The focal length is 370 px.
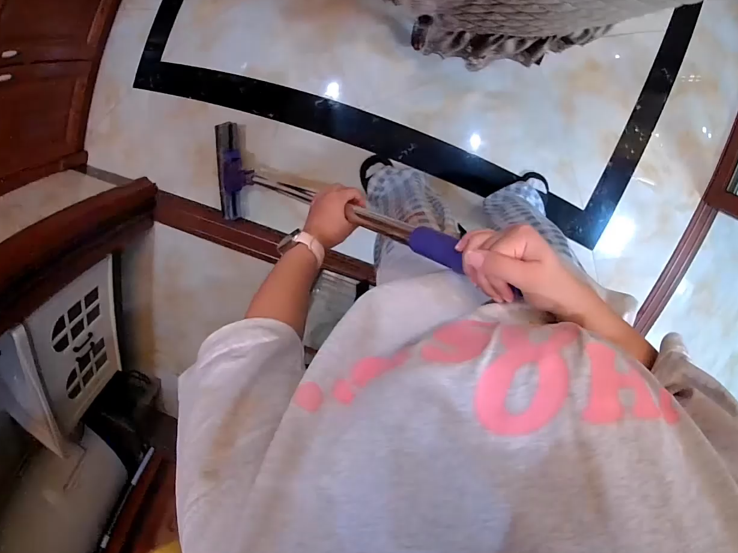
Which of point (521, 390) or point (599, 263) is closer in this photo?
point (521, 390)

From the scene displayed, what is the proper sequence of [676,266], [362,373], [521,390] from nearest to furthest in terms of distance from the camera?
[521,390] → [362,373] → [676,266]

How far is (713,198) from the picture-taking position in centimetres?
100.4

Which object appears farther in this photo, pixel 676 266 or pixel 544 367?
pixel 676 266

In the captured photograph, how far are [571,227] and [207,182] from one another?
4.414ft

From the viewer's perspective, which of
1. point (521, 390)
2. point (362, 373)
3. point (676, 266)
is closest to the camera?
point (521, 390)

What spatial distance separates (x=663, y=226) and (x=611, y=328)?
132.6cm

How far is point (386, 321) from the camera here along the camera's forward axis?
31.6cm

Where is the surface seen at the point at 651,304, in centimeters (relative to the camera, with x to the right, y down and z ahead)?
(121.1, 10.3, 124.1)

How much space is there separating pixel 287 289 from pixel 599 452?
0.347 m

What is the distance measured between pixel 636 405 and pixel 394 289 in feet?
0.734

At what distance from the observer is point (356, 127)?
116.6 cm

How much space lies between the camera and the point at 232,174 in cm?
113.9

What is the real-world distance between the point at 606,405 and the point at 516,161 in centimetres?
110.0

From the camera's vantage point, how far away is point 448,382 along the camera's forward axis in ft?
0.698

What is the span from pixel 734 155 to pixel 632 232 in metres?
0.626

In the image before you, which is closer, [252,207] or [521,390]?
[521,390]

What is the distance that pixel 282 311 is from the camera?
39.7cm

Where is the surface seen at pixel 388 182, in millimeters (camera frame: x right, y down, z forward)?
(56, -294, 1121)

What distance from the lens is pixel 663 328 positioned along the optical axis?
1.568 metres

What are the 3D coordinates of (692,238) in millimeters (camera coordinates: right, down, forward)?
(1347, -194, 1100)

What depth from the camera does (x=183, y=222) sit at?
1320mm

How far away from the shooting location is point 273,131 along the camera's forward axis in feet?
3.877
